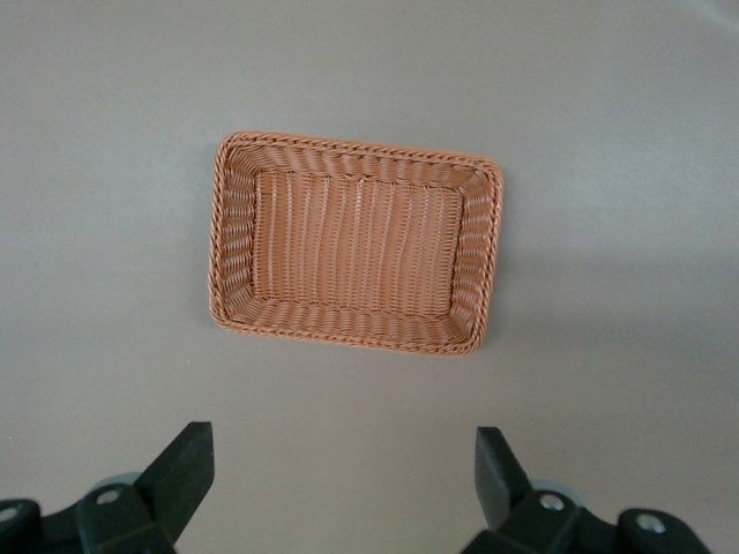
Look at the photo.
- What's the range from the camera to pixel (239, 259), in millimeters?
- 582 millimetres
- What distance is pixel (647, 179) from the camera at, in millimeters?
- 578 millimetres
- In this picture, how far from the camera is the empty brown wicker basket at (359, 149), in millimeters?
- 526 millimetres
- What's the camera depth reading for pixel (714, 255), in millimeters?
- 590 millimetres
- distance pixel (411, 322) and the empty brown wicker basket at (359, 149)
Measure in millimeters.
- 230 millimetres
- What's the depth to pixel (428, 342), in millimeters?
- 562 millimetres
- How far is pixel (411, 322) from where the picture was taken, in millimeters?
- 594 millimetres
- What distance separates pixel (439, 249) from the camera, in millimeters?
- 593 millimetres
